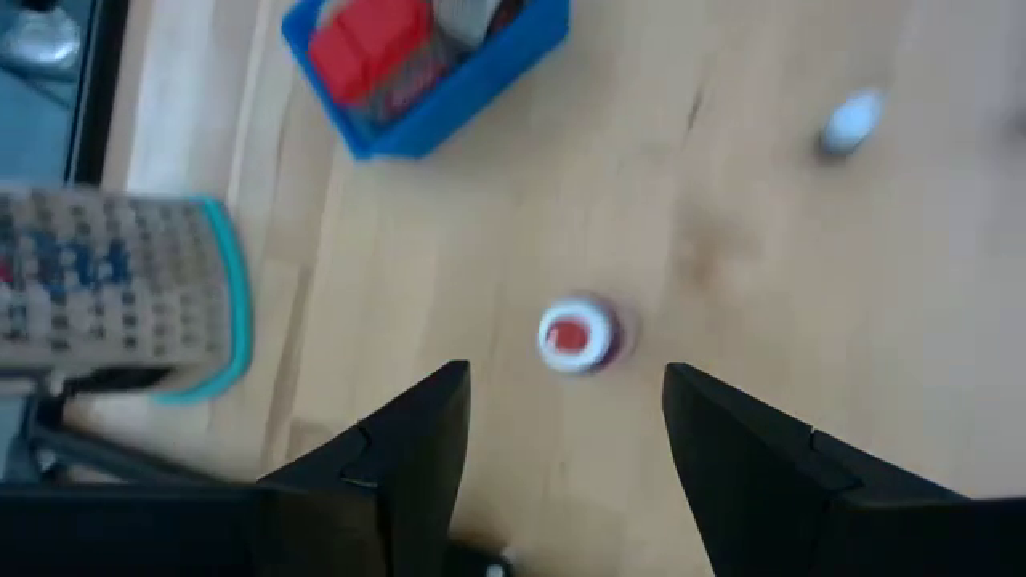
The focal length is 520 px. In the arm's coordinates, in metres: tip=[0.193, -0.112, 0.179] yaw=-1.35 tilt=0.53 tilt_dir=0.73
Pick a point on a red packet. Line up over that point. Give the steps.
Red packet: at (369, 39)
Where the gripper would land: (631, 364)
Offset right in the image ≈ -0.118 m
Offset up in the image ≈ 0.163 m
Image right, in the arm's axes = (cos(yaw), sin(yaw)) = (cos(-1.35), sin(-1.35)) = (0.219, -0.976)
Image up, in the arm's axes = (-sin(yaw), cos(yaw)) = (0.976, 0.219)
Move = offset right × image right + offset up × image up = -0.118 × (0.219, -0.976) + 0.163 × (0.976, 0.219) = (0.133, 0.151) m
Goal = tip + move = (0.193, -0.112) + (0.133, 0.151) = (0.326, 0.039) m
Length of the move = √(0.133² + 0.151²) = 0.201 m
Lined up already (within 0.02 m)? 0.201 ≥ 0.02, so no
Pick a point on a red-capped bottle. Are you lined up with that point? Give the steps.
Red-capped bottle: at (573, 335)
Where the gripper would land: (631, 364)
Offset right in the image ≈ -0.015 m
Offset up in the image ≈ 0.014 m
Image right, in the arm's axes = (cos(yaw), sin(yaw)) = (cos(-1.35), sin(-1.35)) = (0.219, -0.976)
Image up, in the arm's axes = (-sin(yaw), cos(yaw)) = (0.976, 0.219)
Move = offset right × image right + offset up × image up = -0.015 × (0.219, -0.976) + 0.014 × (0.976, 0.219) = (0.010, 0.018) m
Goal = tip + move = (0.193, -0.112) + (0.010, 0.018) = (0.203, -0.094) m
Length of the move = √(0.010² + 0.018²) = 0.021 m
Lined up (within 0.02 m)? 0.021 ≥ 0.02, so no
